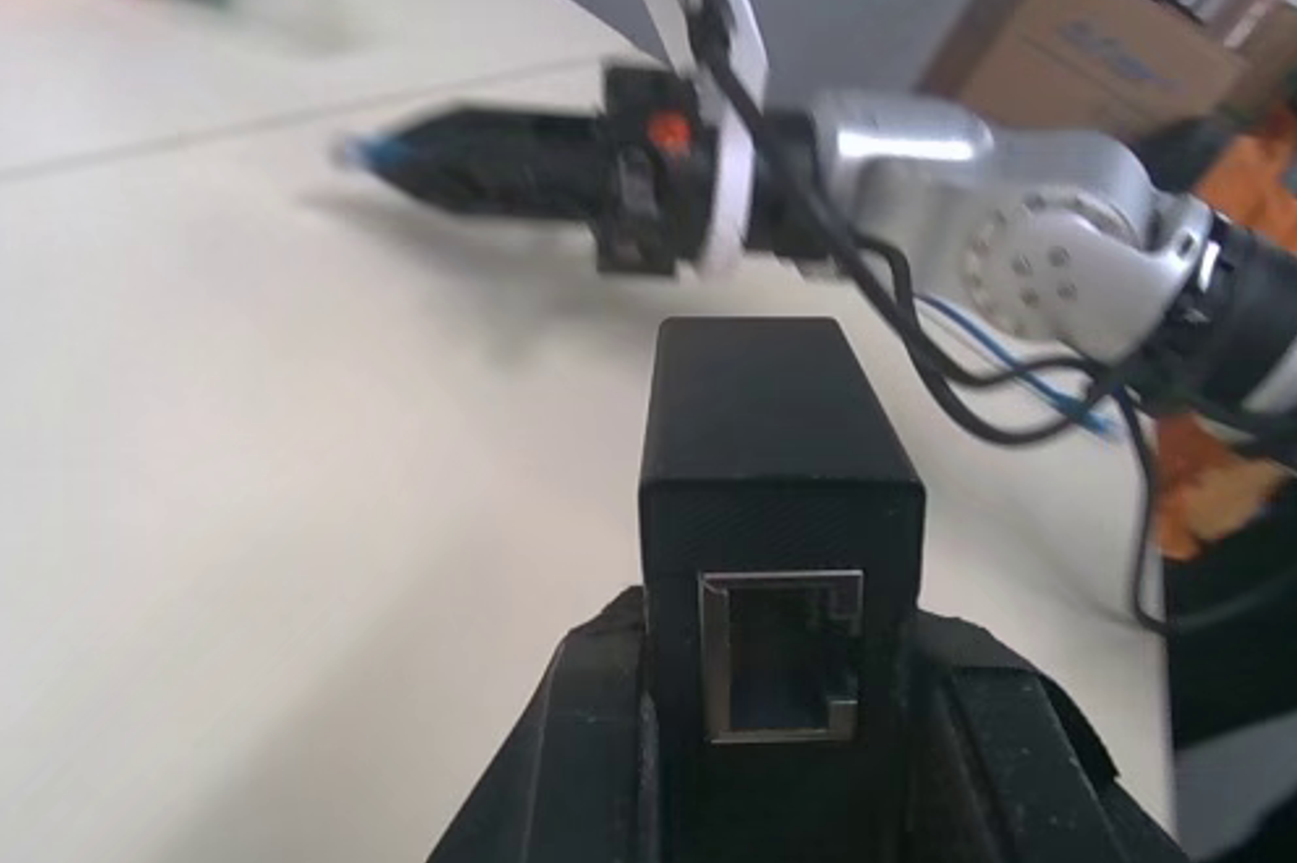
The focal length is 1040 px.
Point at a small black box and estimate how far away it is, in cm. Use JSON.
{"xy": [780, 492], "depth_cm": 7.5}
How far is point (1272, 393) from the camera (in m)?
0.34
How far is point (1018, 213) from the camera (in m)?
0.33
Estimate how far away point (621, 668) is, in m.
0.08
